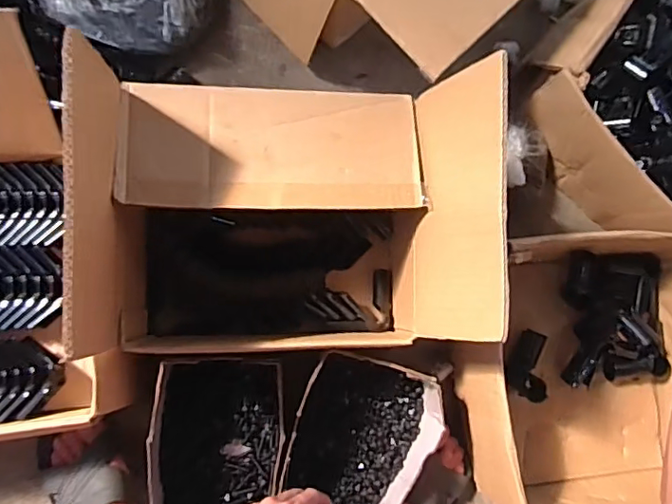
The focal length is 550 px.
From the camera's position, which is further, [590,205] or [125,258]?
[590,205]

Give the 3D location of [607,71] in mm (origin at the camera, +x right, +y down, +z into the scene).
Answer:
(338, -222, 681)

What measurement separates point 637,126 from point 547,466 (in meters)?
0.455

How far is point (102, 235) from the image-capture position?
0.506 m

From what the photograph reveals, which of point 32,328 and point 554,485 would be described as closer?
point 32,328

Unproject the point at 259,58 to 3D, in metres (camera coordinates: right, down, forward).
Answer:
(-0.099, -0.252, 0.750)

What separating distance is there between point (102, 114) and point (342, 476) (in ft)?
1.613

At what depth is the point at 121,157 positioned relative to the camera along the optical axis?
21.69 inches

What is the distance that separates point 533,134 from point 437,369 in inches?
13.18

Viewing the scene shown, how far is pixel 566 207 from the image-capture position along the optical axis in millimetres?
773

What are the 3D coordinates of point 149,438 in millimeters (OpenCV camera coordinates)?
(-205, 207, 600)

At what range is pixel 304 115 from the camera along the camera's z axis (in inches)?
23.45

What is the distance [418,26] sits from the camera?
615 mm

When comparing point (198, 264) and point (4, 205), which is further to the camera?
point (198, 264)

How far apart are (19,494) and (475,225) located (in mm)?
624

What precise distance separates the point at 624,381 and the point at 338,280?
42.4cm

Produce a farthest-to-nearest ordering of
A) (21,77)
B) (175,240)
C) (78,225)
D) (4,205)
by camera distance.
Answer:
1. (175,240)
2. (4,205)
3. (21,77)
4. (78,225)

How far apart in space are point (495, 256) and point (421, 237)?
114 mm

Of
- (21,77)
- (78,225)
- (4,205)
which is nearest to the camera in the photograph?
(78,225)

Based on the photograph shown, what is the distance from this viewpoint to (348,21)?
732mm

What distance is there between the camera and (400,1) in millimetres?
622

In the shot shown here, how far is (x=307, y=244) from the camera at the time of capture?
688 millimetres

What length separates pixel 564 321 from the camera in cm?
73.0
